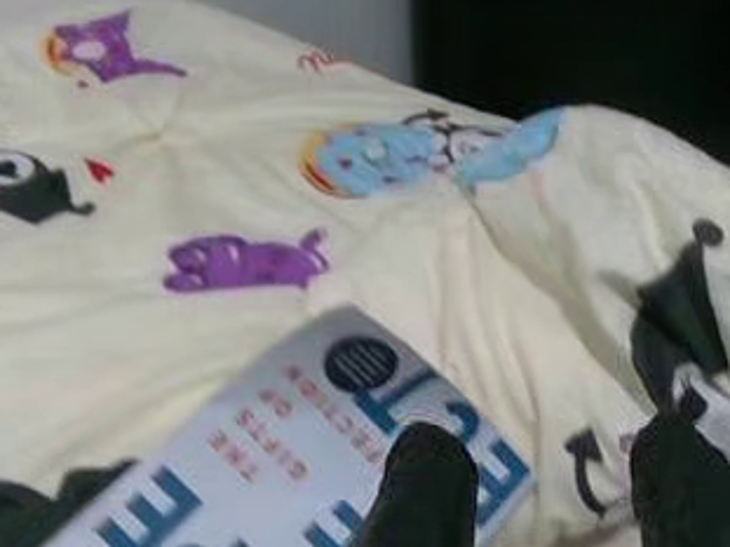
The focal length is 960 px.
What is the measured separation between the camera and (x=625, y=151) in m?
0.54

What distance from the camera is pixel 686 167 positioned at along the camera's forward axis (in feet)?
1.72

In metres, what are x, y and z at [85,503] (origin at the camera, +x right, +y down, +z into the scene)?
(-0.135, 0.113, 0.479)

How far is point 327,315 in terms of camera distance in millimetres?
419

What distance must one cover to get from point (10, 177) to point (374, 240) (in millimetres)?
328

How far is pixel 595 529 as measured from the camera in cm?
47.9

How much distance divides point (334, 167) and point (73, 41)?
0.31 metres

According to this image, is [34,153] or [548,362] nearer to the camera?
[548,362]

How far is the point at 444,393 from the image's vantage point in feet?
1.47

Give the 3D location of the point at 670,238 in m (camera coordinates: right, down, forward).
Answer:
(0.160, -0.019, 0.487)

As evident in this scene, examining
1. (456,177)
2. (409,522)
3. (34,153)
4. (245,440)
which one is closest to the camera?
(409,522)

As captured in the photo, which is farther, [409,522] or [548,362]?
[548,362]

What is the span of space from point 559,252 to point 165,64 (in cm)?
52.7

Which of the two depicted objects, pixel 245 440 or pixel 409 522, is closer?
pixel 409 522

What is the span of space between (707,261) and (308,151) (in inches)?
15.59

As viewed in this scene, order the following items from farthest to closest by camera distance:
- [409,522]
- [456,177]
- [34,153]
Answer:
1. [34,153]
2. [456,177]
3. [409,522]

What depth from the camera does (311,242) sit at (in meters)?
0.67

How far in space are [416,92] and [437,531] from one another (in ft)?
2.77

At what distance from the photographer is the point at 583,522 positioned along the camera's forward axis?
46.4 centimetres

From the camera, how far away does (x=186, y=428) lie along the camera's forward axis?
433 millimetres

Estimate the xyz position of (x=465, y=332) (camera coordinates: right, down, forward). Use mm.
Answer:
(54, 31, 507)

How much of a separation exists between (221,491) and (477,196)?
250 mm

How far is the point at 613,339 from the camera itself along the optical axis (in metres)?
0.47
